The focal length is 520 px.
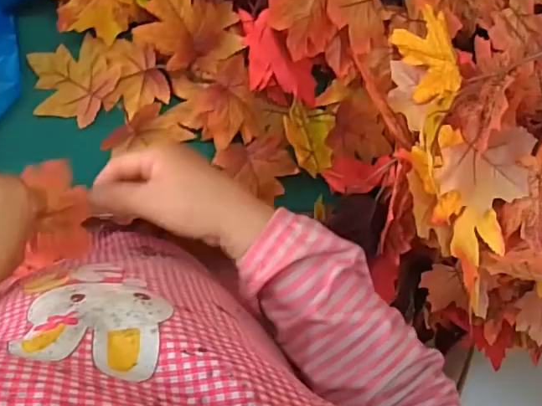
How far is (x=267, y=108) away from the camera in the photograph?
1.702 ft

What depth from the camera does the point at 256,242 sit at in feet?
1.150

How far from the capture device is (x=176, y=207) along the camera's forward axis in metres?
0.353

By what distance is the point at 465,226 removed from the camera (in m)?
0.438

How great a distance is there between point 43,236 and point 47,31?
194 mm

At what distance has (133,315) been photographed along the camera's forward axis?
0.800 ft

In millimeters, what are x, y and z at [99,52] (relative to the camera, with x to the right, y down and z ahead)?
(-150, -144, 451)

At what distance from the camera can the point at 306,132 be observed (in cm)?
52.3

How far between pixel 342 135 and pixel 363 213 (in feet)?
0.337

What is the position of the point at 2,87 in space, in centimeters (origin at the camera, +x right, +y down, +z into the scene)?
(-22.9, -11.0, 40.9)

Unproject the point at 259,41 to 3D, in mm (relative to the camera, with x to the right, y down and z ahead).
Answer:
(-2, -148, 467)

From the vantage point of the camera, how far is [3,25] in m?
0.392

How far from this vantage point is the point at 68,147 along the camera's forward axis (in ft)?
1.486

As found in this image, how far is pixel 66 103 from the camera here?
0.448 meters
